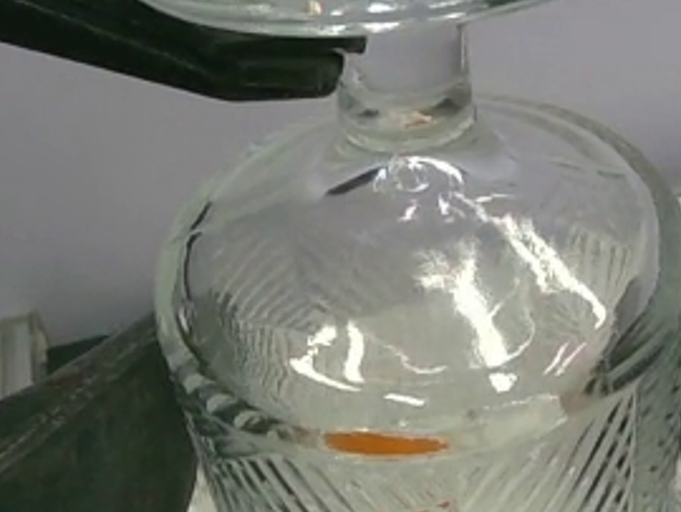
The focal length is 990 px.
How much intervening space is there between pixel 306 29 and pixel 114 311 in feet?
2.235

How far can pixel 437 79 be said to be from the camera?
103mm

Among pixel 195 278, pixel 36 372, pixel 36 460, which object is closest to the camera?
pixel 36 460

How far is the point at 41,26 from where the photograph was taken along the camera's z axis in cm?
10.1

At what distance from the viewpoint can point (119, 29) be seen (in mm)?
99

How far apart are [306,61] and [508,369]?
0.123ft

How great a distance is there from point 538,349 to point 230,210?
0.042m

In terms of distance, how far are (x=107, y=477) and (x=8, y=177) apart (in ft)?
1.913

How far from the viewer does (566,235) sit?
0.346 ft

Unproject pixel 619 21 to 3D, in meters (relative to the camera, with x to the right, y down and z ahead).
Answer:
(0.206, -0.174, 0.705)

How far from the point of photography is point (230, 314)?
4.60 inches

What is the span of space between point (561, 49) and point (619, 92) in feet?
0.227

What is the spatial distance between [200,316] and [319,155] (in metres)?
0.024

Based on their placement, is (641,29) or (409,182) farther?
(641,29)

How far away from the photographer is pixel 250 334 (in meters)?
0.114

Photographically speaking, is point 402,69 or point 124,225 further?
point 124,225

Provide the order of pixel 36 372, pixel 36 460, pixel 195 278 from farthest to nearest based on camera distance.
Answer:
pixel 36 372 → pixel 195 278 → pixel 36 460

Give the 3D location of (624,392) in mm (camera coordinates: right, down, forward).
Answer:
(31, 15, 105)

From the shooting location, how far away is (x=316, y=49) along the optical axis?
97mm

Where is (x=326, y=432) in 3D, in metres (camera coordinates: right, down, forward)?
(-0.001, 0.018, 0.106)

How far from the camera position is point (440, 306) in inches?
4.13

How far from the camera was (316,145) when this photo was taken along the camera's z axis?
0.116 meters

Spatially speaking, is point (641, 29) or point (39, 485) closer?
point (39, 485)
